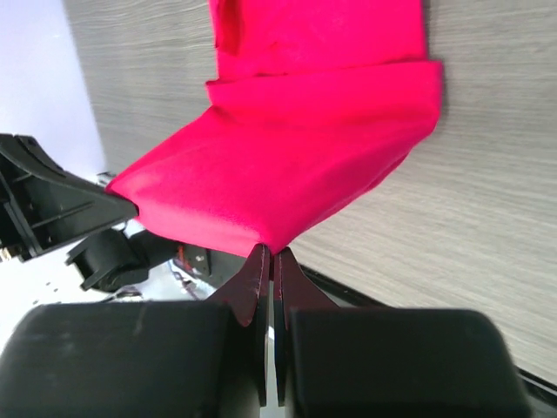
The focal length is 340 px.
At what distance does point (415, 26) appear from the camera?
21.0cm

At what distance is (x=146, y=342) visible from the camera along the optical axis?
3.2 cm

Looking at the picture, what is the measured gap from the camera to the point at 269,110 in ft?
1.023

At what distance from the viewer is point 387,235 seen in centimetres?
28.7

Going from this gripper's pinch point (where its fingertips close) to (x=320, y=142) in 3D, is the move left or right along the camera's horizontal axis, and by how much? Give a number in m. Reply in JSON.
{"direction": "right", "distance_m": 0.032}

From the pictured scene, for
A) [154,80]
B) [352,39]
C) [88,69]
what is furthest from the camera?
[88,69]

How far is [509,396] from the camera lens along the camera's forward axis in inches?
1.16

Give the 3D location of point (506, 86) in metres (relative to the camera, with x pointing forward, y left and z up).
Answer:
(0.194, -0.130, 0.070)

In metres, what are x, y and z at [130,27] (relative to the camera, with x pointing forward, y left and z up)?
(0.449, 0.199, 0.241)

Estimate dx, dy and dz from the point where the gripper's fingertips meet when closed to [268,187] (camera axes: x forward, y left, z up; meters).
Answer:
(0.044, 0.004, 0.030)

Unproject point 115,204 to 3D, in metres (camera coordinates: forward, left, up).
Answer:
(0.284, 0.138, 0.004)

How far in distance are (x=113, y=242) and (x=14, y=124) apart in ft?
1.140

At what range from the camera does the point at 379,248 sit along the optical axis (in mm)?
298

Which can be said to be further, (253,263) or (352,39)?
(352,39)

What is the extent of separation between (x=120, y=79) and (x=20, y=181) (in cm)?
31.5

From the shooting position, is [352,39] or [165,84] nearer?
[352,39]

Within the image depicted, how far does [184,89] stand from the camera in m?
0.413

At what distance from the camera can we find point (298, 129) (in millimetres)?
280

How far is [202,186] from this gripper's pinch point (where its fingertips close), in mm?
94

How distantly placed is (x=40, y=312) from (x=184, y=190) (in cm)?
20.6

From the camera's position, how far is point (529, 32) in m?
0.179

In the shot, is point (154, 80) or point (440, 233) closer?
point (440, 233)

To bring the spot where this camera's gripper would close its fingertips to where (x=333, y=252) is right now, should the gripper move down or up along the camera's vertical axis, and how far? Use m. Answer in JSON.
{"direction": "down", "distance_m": 0.025}

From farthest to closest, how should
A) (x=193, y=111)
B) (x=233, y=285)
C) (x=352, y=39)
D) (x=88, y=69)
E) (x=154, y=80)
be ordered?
(x=88, y=69), (x=154, y=80), (x=193, y=111), (x=352, y=39), (x=233, y=285)

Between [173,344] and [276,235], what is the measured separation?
117 millimetres

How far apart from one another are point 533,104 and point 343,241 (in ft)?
0.597

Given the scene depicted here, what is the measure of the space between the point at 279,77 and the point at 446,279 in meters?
0.214
